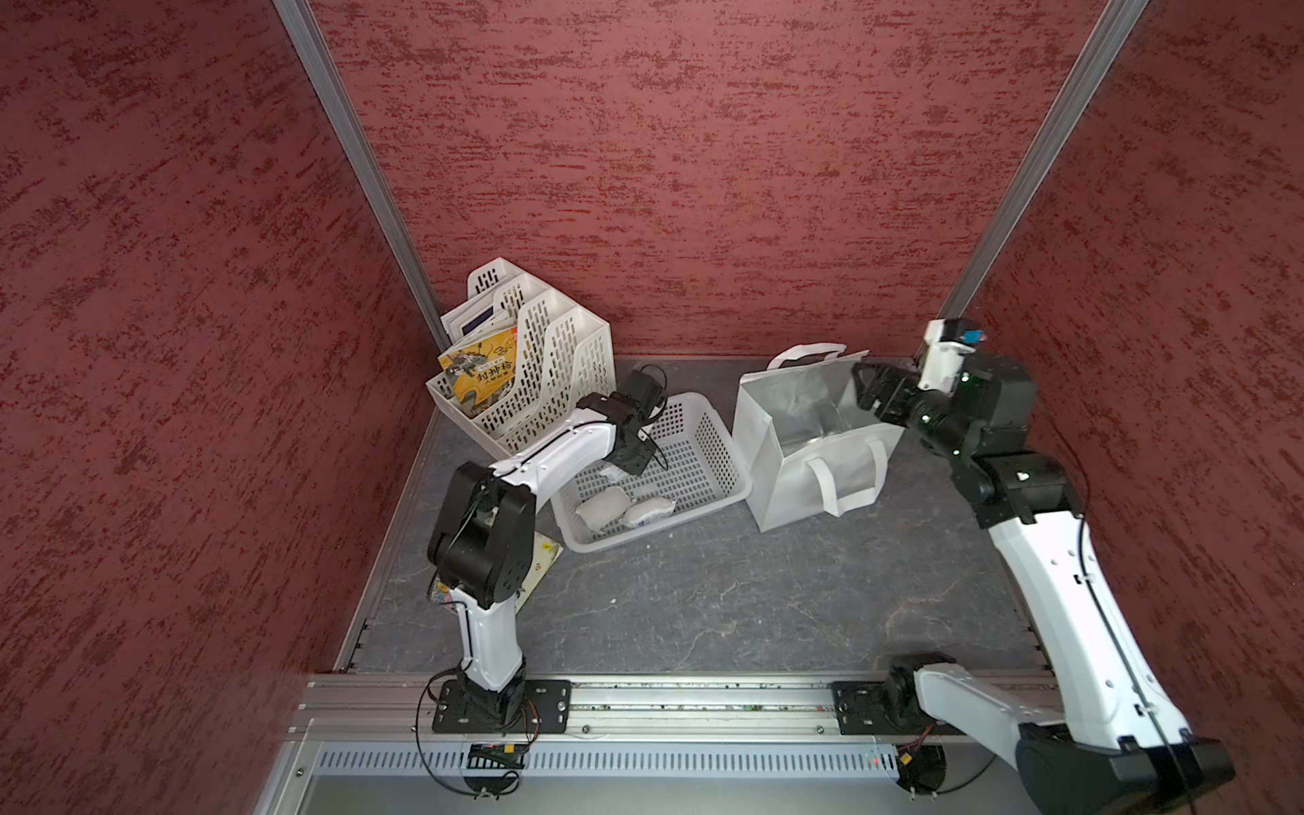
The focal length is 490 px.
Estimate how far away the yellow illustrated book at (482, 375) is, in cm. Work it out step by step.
Edges: (448, 389), (517, 361)
Actual size ≈ 14.2 cm
Size in the image = √((517 − 448)² + (389 − 361)²) = 74 px
Depth = focal length × actual size ÷ size in the image = 490 × 14.2 ÷ 74 = 94.0 cm
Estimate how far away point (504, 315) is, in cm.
99.3
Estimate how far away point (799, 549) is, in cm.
92.5
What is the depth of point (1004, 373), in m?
0.493
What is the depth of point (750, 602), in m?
0.864
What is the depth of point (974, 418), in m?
0.502
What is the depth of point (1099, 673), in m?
0.390
